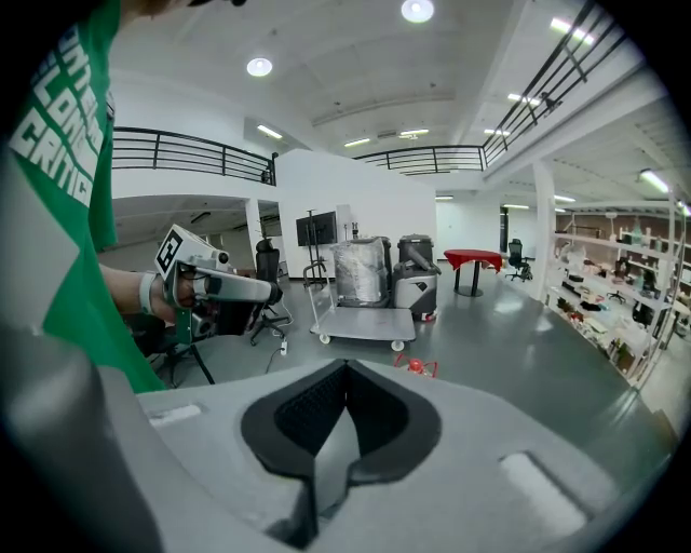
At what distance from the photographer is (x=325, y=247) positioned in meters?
3.781

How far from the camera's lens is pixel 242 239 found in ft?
24.290

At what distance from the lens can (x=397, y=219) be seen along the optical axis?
3.185 meters

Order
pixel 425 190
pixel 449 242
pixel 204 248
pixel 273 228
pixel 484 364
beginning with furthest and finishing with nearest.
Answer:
pixel 273 228 > pixel 449 242 > pixel 425 190 > pixel 484 364 > pixel 204 248

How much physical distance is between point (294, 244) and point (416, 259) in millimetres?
3393

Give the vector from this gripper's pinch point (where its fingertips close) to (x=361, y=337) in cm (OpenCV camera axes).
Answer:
(14.8, 50.7, 142.2)

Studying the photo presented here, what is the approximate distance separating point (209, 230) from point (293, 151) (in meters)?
5.888

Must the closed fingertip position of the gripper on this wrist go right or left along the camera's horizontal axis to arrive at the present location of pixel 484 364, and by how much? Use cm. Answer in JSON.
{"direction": "right", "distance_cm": 124.6}

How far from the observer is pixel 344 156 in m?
6.899

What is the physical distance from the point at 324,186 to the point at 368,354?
365.6 cm

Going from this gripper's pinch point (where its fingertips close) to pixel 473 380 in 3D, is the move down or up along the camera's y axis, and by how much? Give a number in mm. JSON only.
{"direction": "down", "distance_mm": 764}

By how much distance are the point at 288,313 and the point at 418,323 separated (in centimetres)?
194.3

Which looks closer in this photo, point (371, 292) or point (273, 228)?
point (371, 292)

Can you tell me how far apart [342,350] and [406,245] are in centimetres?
188.3

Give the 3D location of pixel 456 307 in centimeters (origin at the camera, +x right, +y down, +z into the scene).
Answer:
(167.0, 42.6, 222.0)

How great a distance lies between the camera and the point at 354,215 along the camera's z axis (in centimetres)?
348.7

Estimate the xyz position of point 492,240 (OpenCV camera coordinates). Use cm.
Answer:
(506.8, -135.1, 450.6)

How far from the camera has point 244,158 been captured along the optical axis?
320.7cm

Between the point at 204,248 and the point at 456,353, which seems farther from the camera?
the point at 456,353

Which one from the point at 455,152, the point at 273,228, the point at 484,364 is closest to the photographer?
the point at 484,364

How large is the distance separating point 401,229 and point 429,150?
10.323 feet

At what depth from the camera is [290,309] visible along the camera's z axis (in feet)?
9.053

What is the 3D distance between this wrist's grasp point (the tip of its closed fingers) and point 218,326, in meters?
0.204

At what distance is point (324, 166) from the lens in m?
3.436

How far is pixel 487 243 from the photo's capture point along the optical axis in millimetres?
4603

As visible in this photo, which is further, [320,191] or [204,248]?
[320,191]

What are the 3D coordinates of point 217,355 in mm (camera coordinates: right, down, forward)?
(-1514, 901, 1538)
